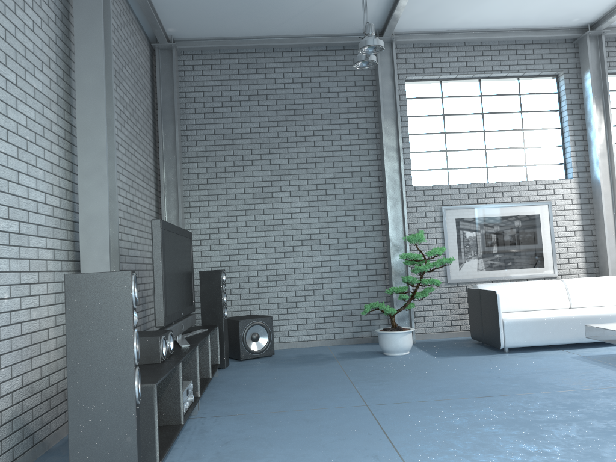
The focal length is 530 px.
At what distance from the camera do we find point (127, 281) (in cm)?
207

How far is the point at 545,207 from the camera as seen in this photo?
7123mm

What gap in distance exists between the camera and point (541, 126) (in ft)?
24.3

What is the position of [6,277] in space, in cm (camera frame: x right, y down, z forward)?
(-162, 25, 287)

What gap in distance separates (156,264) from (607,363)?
4031mm

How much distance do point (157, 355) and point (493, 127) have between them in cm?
586

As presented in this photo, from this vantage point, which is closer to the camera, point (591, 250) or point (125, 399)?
point (125, 399)

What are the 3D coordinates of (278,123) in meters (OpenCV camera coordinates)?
(-0.39, -1.42, 7.01)

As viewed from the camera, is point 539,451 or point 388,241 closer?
point 539,451

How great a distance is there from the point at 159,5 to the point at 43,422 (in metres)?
4.53

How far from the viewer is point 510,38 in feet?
23.2

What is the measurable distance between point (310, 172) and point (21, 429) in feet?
15.5

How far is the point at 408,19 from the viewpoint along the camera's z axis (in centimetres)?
659

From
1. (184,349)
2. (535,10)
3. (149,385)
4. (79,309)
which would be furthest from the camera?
(535,10)

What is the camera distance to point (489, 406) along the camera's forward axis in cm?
365

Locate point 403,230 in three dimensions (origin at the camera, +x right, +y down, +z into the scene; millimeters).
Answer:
(1213, -11, 6787)

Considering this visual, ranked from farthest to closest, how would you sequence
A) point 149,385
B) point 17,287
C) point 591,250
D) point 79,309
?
point 591,250, point 17,287, point 149,385, point 79,309

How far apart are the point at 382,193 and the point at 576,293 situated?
2.60 metres

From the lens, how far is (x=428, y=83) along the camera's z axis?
24.2ft

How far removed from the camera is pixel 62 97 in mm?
3793

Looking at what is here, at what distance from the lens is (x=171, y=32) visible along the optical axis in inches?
259

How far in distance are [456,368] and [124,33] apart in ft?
15.5

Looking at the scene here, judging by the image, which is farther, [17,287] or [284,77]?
[284,77]
